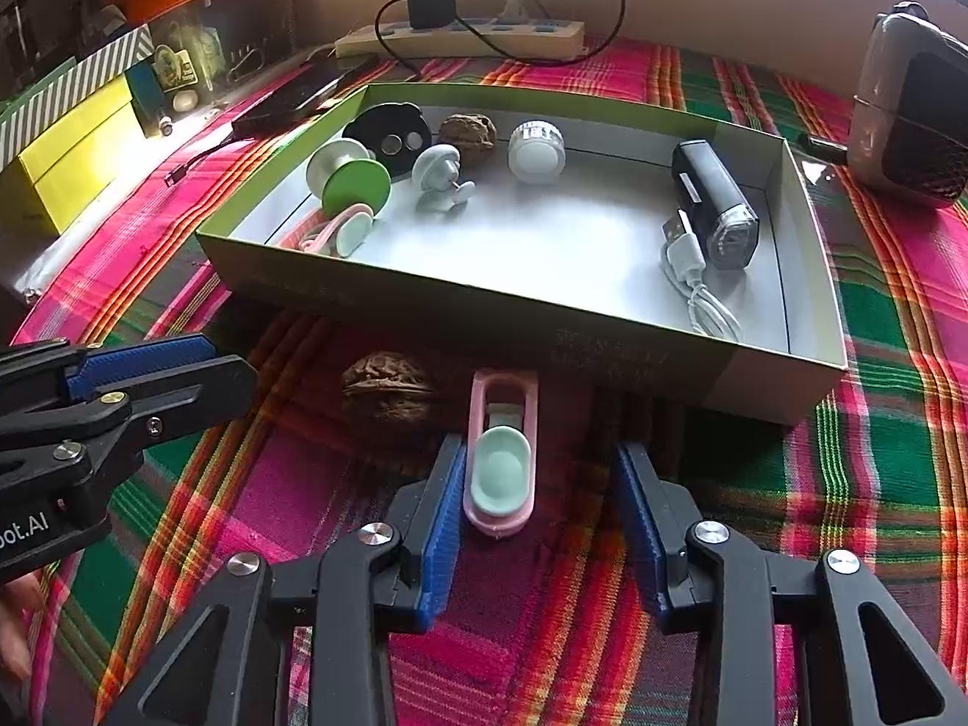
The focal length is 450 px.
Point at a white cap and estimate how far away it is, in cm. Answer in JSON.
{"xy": [535, 150], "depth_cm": 19.9}
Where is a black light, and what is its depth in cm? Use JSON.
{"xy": [717, 209], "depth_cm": 16.6}
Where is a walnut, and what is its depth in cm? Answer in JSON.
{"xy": [388, 389], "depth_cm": 11.9}
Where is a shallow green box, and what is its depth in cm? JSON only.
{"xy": [541, 312], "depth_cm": 12.3}
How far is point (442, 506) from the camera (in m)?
0.087
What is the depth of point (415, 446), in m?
0.133
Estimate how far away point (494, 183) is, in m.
0.216
